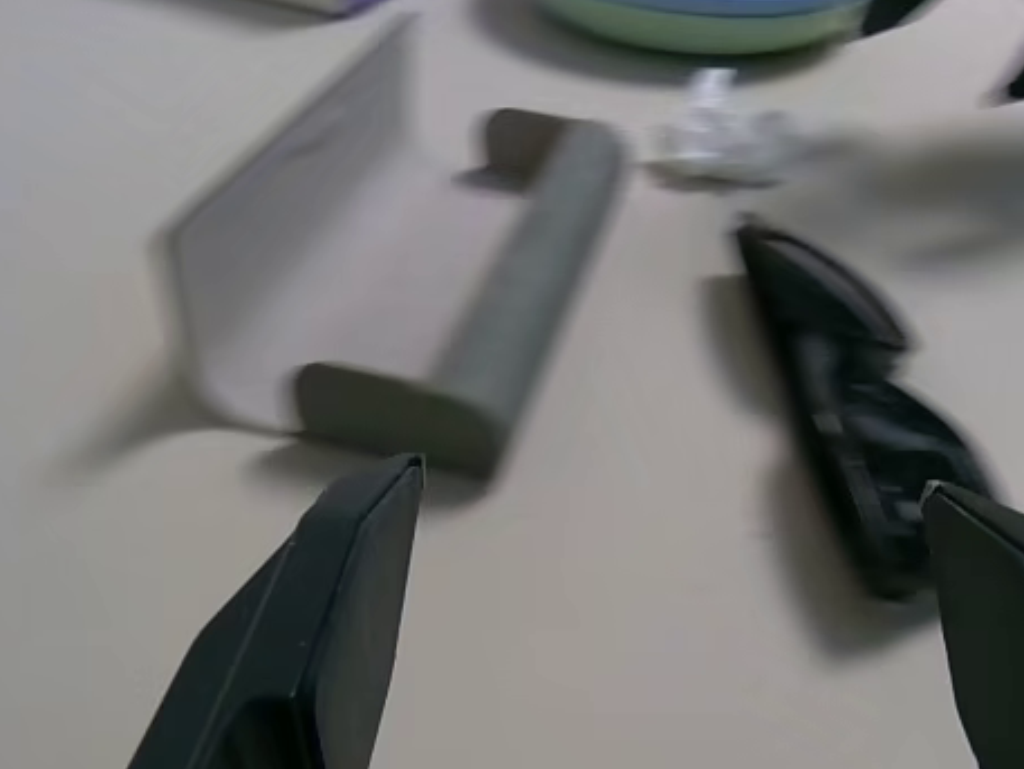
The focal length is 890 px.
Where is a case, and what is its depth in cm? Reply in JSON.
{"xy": [415, 281], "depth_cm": 29.0}
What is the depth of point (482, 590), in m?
0.201
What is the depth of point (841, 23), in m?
0.457
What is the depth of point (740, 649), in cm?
19.5
